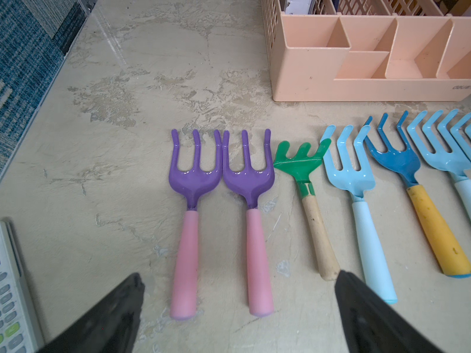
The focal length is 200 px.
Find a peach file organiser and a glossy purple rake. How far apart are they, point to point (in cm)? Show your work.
Peach file organiser: at (382, 37), depth ≈ 29.7 cm
Glossy purple rake: at (250, 181), depth ≈ 26.7 cm
Difference in the image plane ≈ 28.4 cm
Depth difference = 29.7 - 26.7 = 3.0 cm
Total distance = sqrt(difference in the image plane^2 + depth difference^2) = sqrt(28.4^2 + 3.0^2) = 28.6 cm
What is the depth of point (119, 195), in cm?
26.3
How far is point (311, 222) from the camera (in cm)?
23.7
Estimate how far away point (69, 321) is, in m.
0.205
